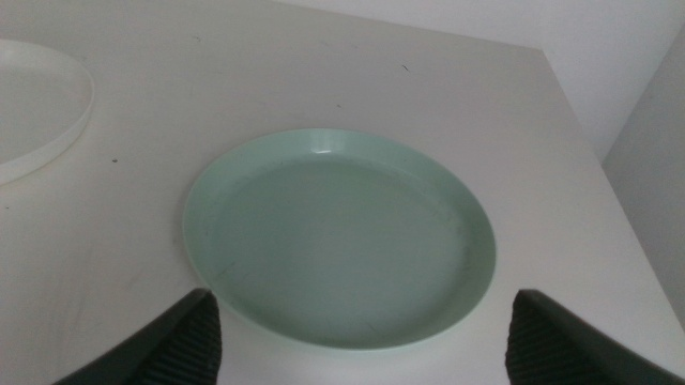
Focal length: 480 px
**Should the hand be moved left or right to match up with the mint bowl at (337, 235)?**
Left

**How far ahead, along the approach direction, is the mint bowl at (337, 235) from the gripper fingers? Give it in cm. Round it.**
~18 cm

